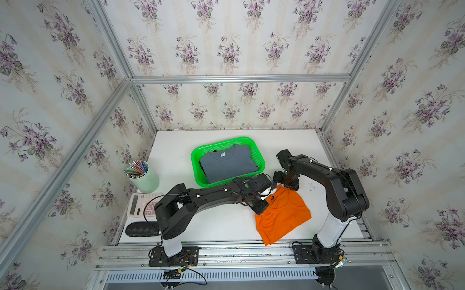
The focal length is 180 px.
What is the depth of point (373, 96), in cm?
85.9
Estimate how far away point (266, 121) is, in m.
1.23
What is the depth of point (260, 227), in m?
0.81
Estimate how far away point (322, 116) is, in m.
1.20
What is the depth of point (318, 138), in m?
1.20
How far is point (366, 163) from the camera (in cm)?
90.6
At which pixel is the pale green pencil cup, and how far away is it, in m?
(139, 172), 0.892 m
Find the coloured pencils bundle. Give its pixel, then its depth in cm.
(138, 169), 88.3 cm
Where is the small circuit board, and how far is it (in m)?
(172, 274), 0.730 m
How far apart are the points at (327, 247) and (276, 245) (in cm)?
22.4
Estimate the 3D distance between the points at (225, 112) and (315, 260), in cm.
91.2
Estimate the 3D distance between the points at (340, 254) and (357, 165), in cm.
47.3
